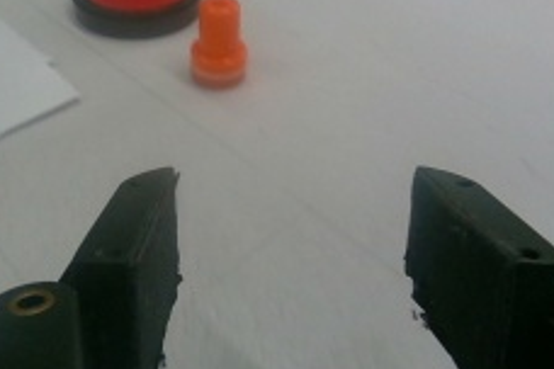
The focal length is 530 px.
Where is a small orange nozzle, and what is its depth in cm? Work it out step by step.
Position in the image: (217, 52)
Edge pixels: (198, 41), (239, 41)
Size in the image = 239 - 198 = 41 px
True size ≈ 1.8 cm
Depth = focal length · true size / size in the image = 530 · 1.8 / 41 = 23.3 cm
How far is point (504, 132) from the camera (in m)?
0.231
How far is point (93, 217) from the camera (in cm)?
18.8
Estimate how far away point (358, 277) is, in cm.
17.5
